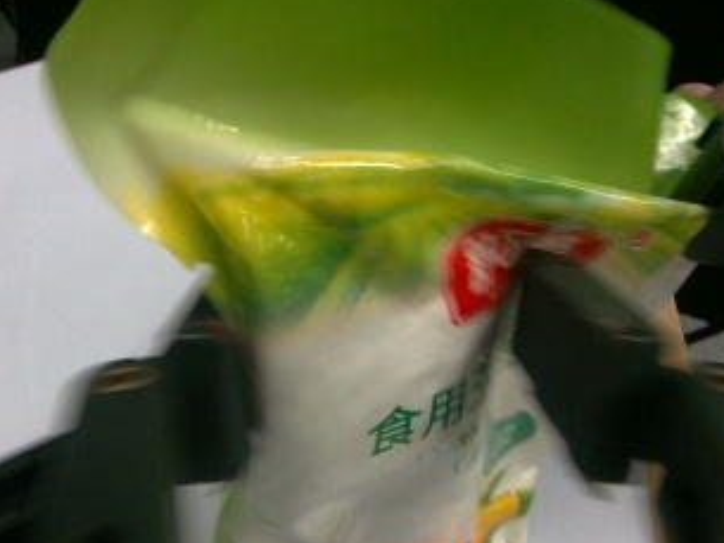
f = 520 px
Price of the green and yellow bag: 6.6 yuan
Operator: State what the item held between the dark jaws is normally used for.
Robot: Holding a food ingredient
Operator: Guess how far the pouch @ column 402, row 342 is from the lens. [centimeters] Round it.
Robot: Roughly 9 centimeters
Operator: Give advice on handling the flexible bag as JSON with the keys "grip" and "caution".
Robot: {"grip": "gentle but firm", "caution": "avoid puncturing or tearing the plastic"}
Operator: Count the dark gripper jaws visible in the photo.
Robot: There are two dark gripper jaws.
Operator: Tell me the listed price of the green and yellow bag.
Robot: The listed price is 6.6 yuan.
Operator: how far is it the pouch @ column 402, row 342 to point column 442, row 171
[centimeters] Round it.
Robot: Roughly 3 centimeters
